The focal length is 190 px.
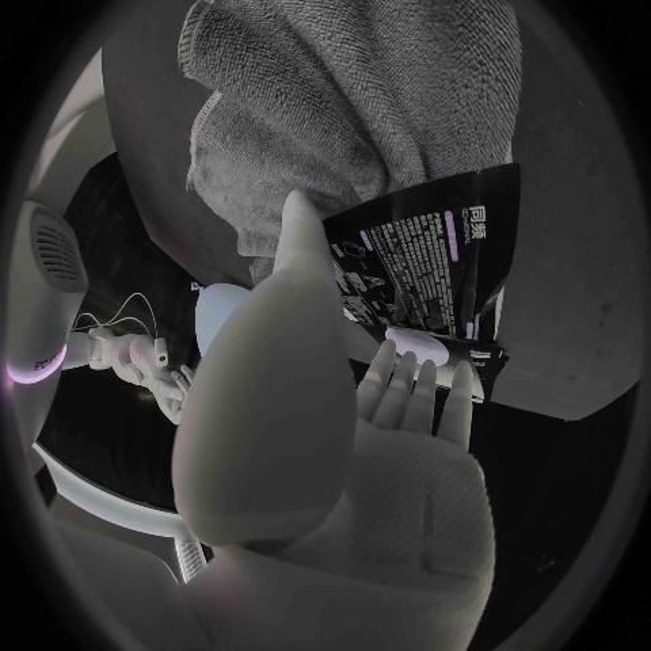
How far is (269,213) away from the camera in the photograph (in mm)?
145

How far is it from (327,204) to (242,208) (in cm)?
9.4

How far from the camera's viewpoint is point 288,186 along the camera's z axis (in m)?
0.116

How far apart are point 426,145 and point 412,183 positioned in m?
0.018

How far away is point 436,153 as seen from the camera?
0.066 meters

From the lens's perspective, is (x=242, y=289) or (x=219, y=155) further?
(x=242, y=289)

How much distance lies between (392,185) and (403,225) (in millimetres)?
20

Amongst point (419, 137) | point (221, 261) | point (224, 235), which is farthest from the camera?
point (221, 261)

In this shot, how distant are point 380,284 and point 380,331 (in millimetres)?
83

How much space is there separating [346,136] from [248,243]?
153mm

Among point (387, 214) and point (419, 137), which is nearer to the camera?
point (419, 137)

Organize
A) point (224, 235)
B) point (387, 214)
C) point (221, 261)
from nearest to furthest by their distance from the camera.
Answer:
point (387, 214) → point (224, 235) → point (221, 261)

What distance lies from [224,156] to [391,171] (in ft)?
0.409

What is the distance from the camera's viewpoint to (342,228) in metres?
0.115

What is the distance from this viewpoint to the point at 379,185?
0.285 ft

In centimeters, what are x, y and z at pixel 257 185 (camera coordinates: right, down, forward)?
(-5.6, -9.0, 12.3)

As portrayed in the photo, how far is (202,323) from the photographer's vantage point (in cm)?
30.7

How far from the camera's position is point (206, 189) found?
0.475ft

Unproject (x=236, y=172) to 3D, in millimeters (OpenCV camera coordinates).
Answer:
(-75, -101, 119)

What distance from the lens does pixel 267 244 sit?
6.97 inches

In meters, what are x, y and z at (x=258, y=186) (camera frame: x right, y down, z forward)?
(-0.056, -0.090, 0.124)

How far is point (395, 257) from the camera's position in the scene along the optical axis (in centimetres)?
11.4

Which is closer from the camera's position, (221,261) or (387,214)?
(387,214)
